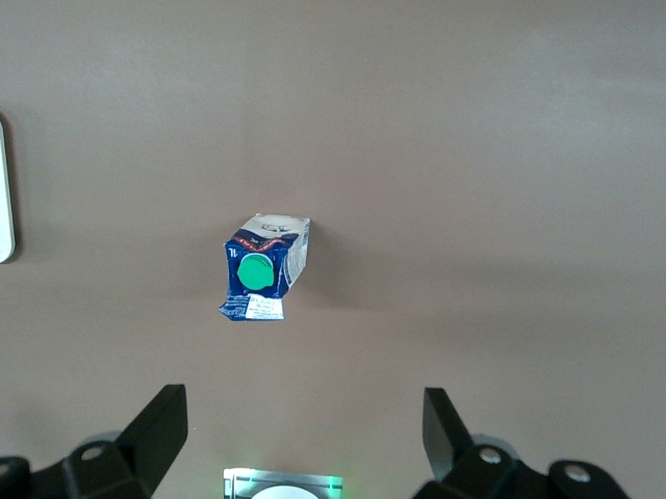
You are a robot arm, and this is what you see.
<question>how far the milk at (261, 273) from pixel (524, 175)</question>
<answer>38.7 cm</answer>
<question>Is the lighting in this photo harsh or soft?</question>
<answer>The lighting is fairly soft, with only faint, blurry shadows on the surface.</answer>
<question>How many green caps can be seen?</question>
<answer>One green cap</answer>
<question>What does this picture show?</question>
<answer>A blue and white carton with a green cap sits on a plain pale surface, with a robot gripper's black fingers at the bottom and part of a white object at the left edge.</answer>
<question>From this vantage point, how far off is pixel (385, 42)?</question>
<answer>50.6 cm</answer>
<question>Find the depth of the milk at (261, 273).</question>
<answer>37.0 cm</answer>
